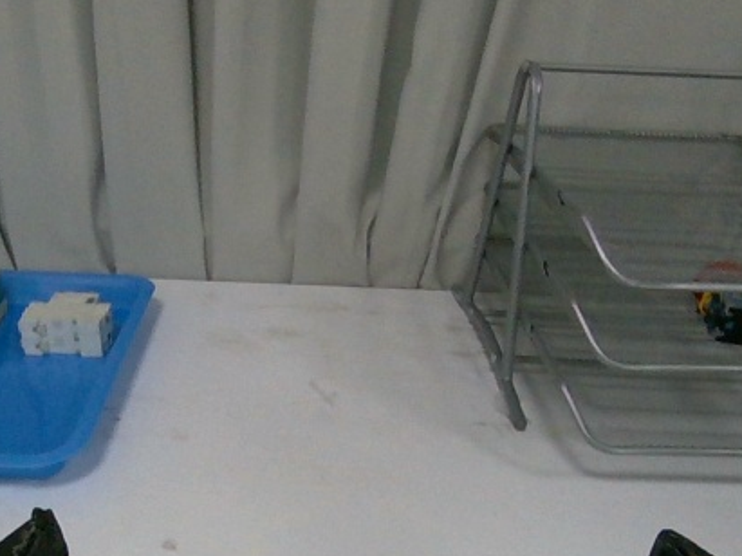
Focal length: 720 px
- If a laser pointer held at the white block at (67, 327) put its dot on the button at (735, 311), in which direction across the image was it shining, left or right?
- Right.
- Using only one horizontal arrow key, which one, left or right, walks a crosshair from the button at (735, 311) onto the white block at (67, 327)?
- Left.
